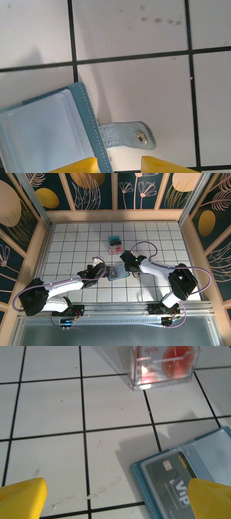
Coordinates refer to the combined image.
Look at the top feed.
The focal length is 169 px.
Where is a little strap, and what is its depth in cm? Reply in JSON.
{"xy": [128, 137], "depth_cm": 14.5}
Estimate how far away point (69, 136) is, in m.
0.142
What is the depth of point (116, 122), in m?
0.146
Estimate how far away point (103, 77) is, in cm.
14.7
